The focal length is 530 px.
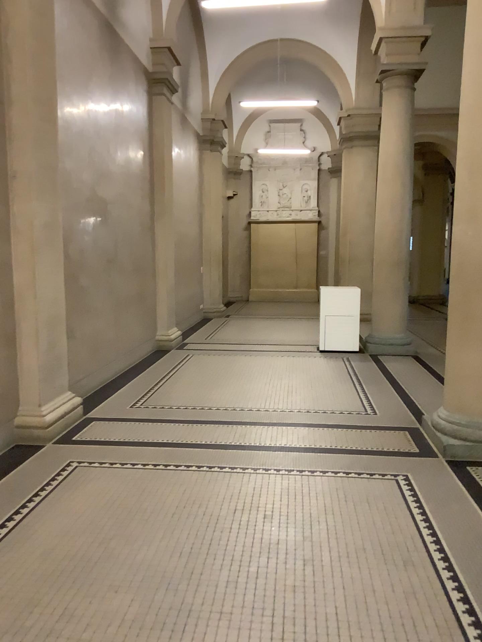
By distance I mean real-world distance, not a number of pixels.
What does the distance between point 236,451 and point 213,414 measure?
89 centimetres

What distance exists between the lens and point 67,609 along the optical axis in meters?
2.27

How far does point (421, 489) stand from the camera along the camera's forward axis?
11.1ft

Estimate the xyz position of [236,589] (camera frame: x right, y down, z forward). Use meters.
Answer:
(-0.03, 1.22, 2.40)

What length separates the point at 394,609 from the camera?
227cm

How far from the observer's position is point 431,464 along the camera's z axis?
149 inches

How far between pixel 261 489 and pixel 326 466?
0.59 meters

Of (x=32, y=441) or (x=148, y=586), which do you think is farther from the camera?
(x=32, y=441)

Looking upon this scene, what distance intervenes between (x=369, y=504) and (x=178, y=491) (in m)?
1.18

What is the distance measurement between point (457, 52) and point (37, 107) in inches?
130

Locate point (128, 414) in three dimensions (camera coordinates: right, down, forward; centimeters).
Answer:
(-105, 88, 492)

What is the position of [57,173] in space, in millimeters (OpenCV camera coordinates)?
(-1567, -1243, 4523)

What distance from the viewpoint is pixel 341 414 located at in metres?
4.86

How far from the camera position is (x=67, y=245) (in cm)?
478

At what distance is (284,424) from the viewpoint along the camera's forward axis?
15.3 ft

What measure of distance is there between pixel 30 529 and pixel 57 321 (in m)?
2.10

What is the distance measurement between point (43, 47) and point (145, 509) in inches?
143

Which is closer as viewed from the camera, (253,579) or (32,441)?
(253,579)

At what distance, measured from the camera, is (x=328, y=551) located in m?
2.70

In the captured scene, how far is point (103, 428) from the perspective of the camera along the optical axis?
14.9 feet
